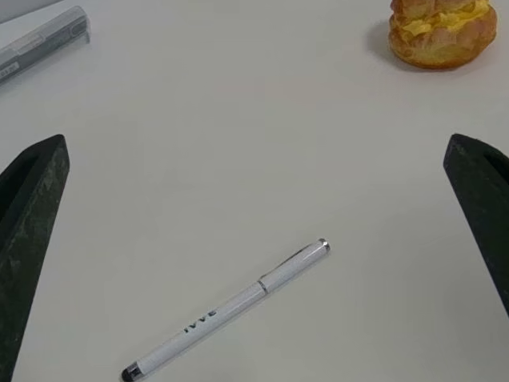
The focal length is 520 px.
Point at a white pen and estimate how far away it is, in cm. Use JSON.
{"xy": [311, 254], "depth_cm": 30.6}
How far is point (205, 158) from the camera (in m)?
0.384
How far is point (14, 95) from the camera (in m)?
0.494
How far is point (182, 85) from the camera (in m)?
0.446
